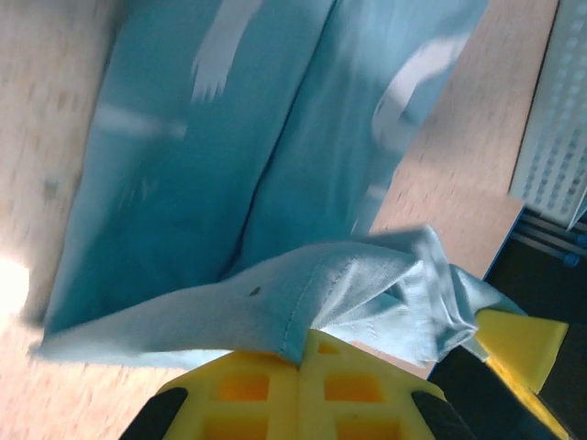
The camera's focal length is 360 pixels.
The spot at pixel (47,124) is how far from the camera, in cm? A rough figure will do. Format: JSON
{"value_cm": 13}
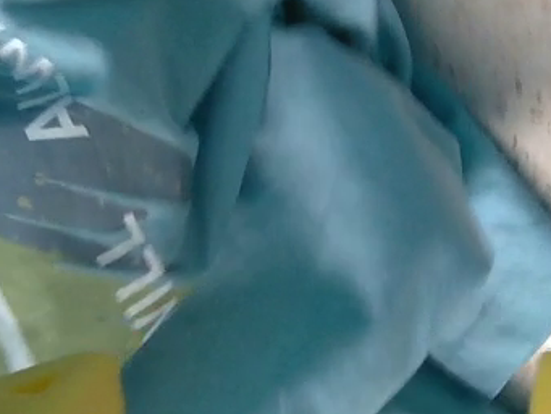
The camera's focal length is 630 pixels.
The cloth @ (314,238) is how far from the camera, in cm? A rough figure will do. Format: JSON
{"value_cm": 17}
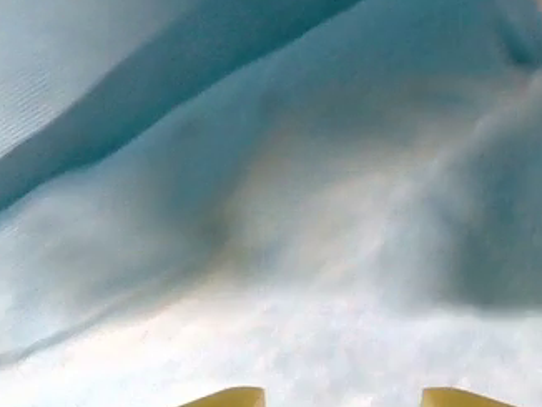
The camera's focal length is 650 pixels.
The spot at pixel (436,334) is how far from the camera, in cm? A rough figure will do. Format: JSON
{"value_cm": 11}
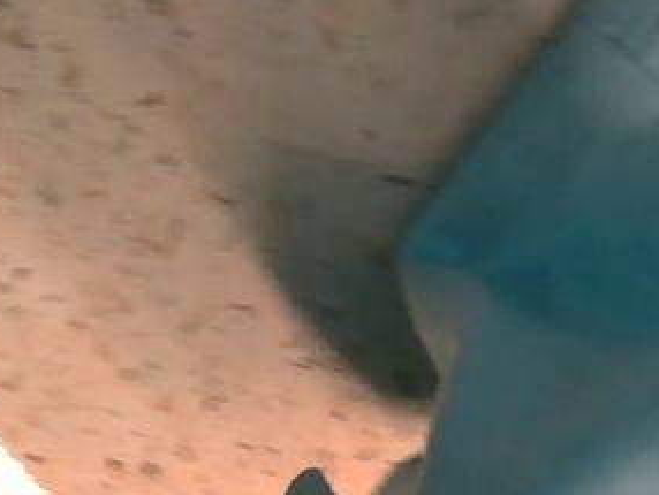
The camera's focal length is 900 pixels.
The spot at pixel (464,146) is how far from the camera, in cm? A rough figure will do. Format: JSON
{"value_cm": 17}
